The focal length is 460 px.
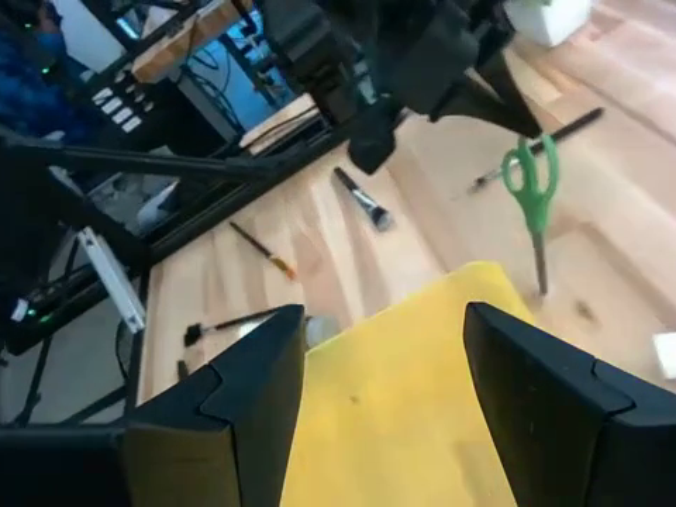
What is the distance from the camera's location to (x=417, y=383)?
361 millimetres

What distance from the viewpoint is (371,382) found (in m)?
0.380

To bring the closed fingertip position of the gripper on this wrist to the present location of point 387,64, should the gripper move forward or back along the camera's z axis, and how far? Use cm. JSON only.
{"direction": "forward", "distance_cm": 13.4}

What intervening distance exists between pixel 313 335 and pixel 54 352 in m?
2.602

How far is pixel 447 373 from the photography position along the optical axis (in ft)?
1.156

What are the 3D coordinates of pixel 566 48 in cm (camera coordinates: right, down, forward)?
(25.3, -22.6, 49.2)

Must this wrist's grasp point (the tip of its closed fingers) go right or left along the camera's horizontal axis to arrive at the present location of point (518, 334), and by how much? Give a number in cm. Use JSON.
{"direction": "right", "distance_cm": 2.2}

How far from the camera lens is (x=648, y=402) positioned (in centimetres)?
6.2

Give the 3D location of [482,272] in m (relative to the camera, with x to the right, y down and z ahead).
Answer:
(0.101, 0.013, 0.316)

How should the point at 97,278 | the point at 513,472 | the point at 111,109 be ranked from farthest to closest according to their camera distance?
the point at 111,109 > the point at 97,278 > the point at 513,472

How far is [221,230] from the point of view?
646mm

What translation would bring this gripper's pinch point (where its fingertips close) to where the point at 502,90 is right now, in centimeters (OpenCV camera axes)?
(9.4, -12.4, 18.7)

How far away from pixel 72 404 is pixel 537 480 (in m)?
2.467

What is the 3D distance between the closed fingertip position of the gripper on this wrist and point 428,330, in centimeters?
25.2

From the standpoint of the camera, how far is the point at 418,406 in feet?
1.148

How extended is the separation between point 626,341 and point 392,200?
26.6 cm

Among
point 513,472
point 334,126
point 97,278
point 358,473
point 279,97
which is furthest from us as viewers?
point 279,97

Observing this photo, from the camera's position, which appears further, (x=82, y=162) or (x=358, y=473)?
(x=82, y=162)

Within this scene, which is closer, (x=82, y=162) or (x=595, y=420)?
(x=595, y=420)

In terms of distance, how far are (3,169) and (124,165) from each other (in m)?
0.128

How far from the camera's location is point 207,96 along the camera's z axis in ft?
5.220

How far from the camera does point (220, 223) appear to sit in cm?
66.0

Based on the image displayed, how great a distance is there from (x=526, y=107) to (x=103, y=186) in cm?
215.4

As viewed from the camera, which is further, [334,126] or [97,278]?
[97,278]

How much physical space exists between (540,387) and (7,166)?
62.9 cm

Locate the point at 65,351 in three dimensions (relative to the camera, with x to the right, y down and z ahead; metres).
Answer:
(-1.427, 0.513, 2.432)

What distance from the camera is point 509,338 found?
8.8 centimetres
